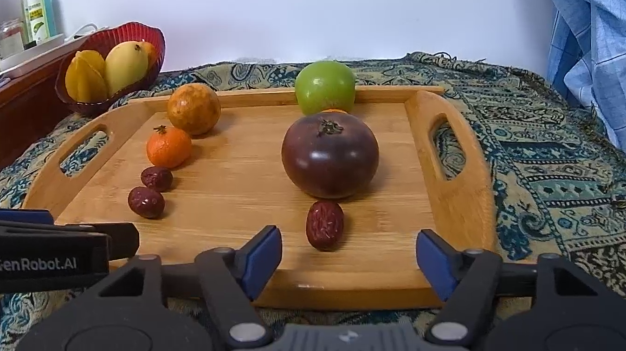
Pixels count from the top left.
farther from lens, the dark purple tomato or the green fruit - The green fruit
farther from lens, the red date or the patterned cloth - The patterned cloth
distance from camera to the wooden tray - 19.8 centimeters
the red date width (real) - 2.2 centimeters
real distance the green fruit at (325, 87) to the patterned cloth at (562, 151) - 24.0 centimeters
